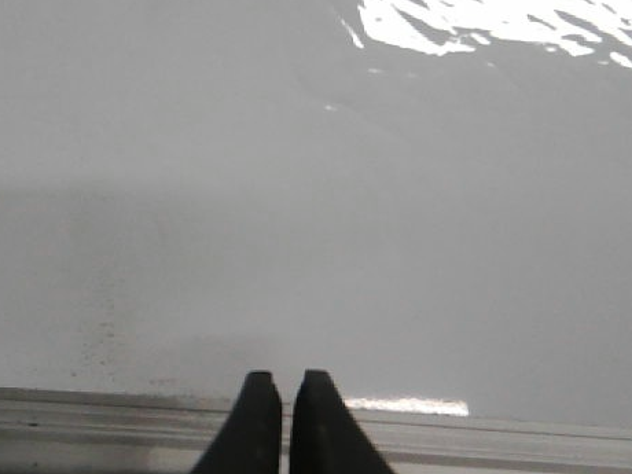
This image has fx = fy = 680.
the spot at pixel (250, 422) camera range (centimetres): 9
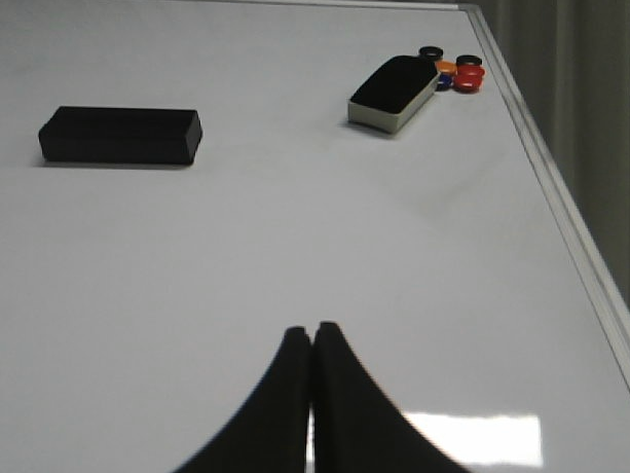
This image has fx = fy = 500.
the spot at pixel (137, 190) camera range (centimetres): 43
